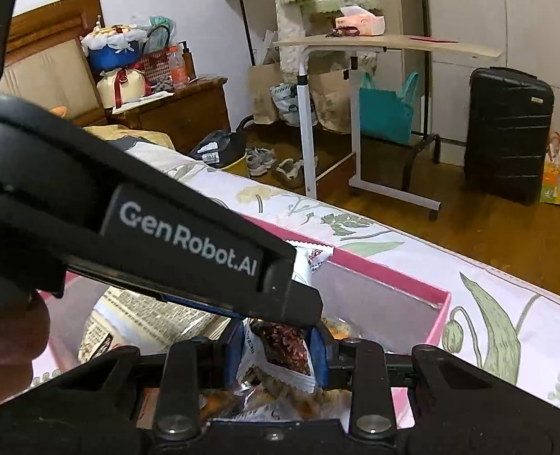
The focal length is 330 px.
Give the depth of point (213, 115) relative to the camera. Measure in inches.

51.3

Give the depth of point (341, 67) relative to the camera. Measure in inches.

54.7

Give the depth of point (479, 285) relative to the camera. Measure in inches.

12.8

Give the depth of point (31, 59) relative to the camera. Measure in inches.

34.6

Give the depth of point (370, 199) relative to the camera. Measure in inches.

52.2

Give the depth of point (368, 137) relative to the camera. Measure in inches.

54.4

